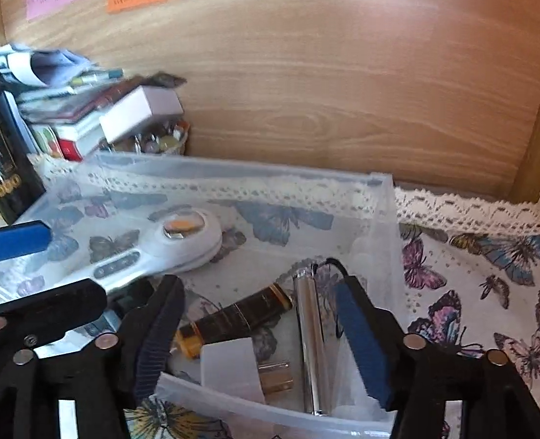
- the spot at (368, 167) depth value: 0.343 m
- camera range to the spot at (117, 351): 0.069 m
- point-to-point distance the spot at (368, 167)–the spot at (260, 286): 0.206 m
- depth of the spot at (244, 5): 0.253 m
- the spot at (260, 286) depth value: 0.222 m
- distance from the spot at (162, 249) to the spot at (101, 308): 0.104 m
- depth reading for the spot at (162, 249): 0.208 m
